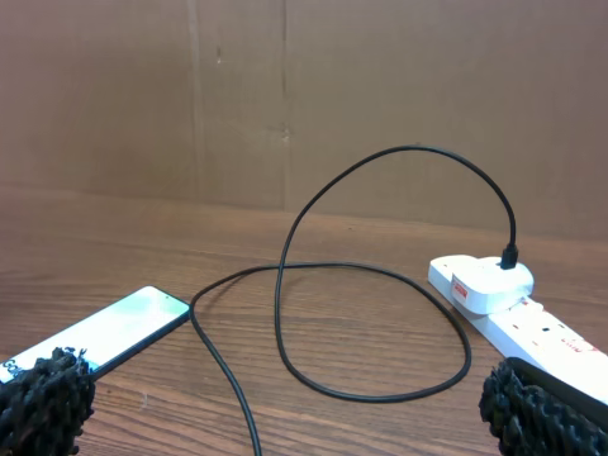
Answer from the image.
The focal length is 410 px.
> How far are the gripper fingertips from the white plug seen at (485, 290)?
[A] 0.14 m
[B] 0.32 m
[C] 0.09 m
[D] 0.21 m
B
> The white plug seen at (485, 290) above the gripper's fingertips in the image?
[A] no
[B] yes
B
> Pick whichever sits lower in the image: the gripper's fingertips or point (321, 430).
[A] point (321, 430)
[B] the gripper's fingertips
A
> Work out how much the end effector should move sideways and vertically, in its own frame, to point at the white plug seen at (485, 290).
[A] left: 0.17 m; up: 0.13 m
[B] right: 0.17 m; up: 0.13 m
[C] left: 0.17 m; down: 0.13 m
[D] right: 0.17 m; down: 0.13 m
D
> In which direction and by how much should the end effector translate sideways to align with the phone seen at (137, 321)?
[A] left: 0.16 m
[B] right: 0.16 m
A
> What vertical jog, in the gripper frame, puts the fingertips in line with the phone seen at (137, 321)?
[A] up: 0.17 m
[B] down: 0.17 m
B
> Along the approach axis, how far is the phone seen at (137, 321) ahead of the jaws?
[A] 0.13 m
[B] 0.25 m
B
